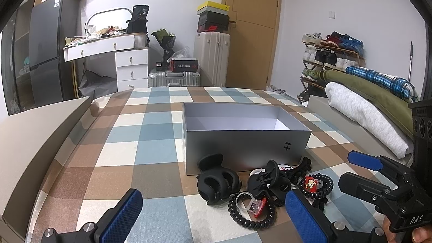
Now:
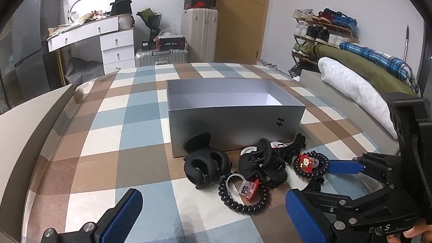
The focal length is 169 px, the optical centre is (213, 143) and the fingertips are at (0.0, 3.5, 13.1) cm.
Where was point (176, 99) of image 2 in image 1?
[191, 121]
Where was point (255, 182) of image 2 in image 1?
[262, 200]
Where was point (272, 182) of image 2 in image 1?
[278, 201]
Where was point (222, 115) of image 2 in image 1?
[233, 138]
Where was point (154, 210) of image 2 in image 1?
[166, 221]
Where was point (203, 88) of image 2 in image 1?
[216, 112]
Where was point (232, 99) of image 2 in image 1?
[243, 123]
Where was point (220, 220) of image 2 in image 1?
[228, 234]
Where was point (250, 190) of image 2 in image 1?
[258, 207]
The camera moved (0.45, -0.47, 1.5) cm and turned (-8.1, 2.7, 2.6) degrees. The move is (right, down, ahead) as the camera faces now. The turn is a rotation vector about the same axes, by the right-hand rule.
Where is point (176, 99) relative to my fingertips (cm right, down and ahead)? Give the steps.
In image 1: (191, 121)
Lens distortion: small
Corrected for the turn = (191, 121) rotated by (8.1, -2.7, -2.6) degrees = (181, 97)
Disparity in x = 181 - 176 = 5 px, too small to triangulate
Depth ≈ 24.8 cm
Right of the camera ≈ -5.7 cm
Down from the camera ≈ -6.6 cm
From the fingertips = (right, down, depth) - fingertips = (-5.7, -6.6, 24.8) - (0.0, 3.5, 13.1) = (-5.7, -10.1, 11.7) cm
Would closing now pinch that exact spot? no
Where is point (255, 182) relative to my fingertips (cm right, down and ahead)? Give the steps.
In image 1: (262, 200)
Lens distortion: too large to triangulate
Depth ≈ 16.3 cm
Right of the camera = (x - centre x) · depth / focal length = (255 - 213) · 16.3 / 169 = 4.1 cm
Down from the camera = (y - centre y) · depth / focal length = (182 - 143) · 16.3 / 169 = 3.8 cm
From the fingertips = (right, down, depth) - fingertips = (4.1, 3.8, 16.3) - (0.0, 3.5, 13.1) = (4.1, 0.3, 3.2) cm
Would closing now pinch that exact spot? no
